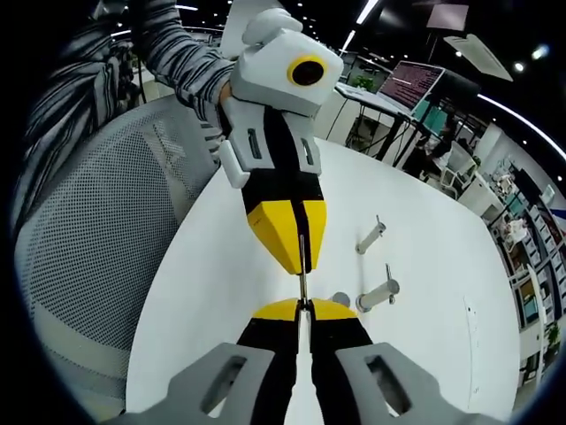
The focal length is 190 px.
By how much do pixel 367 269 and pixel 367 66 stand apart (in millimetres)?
5378

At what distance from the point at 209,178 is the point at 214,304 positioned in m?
0.226

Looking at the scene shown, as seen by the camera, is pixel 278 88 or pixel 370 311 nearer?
pixel 278 88

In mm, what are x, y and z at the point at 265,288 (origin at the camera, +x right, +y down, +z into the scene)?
(-34, 84, 207)

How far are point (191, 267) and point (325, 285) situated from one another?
0.170 m

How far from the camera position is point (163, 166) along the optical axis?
0.699 feet

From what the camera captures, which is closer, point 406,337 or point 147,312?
point 147,312

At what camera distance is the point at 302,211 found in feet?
0.401

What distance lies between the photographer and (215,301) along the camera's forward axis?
18.0 cm

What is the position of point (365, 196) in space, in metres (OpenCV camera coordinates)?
(0.154, -0.045, 0.386)

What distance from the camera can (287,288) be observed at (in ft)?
0.702

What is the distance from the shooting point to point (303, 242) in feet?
0.372

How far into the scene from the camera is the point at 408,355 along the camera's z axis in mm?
173

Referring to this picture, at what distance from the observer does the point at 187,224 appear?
0.233m

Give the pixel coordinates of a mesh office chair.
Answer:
(97, 265)

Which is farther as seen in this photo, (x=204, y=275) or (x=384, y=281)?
(x=384, y=281)

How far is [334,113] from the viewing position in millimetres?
1718

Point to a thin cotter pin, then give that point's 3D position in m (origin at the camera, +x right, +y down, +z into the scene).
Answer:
(302, 275), at (0.005, 0.038, 0.115)

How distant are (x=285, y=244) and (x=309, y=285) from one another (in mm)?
139
